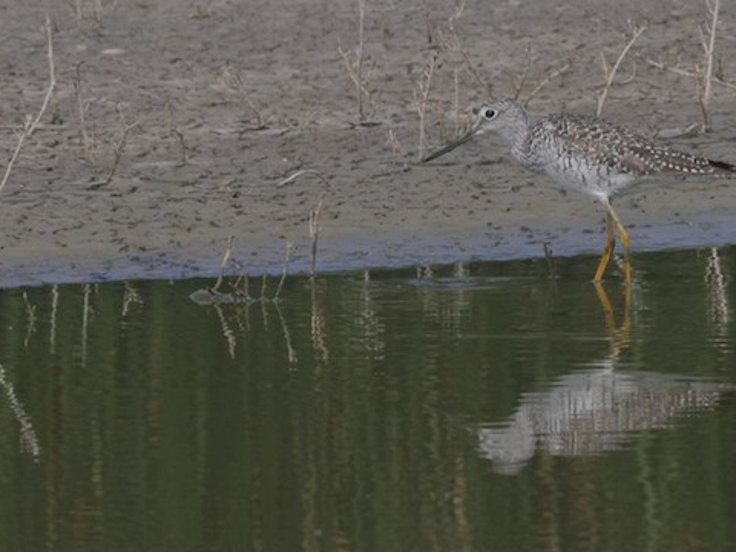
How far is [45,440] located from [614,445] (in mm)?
2190

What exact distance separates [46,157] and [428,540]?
27.8 feet

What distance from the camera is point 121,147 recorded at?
46.5 feet

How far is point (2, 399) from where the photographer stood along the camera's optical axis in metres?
9.39

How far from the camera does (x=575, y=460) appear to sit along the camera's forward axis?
8.05 meters

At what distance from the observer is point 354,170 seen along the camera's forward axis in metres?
14.8

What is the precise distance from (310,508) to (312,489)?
245 mm

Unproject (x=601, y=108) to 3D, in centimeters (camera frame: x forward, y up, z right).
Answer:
(1565, 119, 165)

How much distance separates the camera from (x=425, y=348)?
10357mm

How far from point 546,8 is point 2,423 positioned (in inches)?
408

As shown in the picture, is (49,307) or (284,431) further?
(49,307)

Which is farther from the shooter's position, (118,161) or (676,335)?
(118,161)

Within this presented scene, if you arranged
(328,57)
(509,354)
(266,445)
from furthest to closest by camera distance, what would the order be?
(328,57) > (509,354) > (266,445)

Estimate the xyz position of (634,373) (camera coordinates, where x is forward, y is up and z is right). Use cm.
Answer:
(960, -42, 115)

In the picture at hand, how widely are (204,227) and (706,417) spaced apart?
5644 mm

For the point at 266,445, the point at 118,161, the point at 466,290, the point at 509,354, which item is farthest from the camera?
the point at 118,161

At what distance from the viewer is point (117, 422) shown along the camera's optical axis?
350 inches

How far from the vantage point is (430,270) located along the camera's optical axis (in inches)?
505

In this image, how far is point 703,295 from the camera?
460 inches

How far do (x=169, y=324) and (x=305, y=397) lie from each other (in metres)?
2.06

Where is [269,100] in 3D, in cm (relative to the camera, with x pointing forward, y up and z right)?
(1625, 129, -72)

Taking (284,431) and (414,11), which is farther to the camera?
(414,11)

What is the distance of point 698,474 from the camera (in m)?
7.75
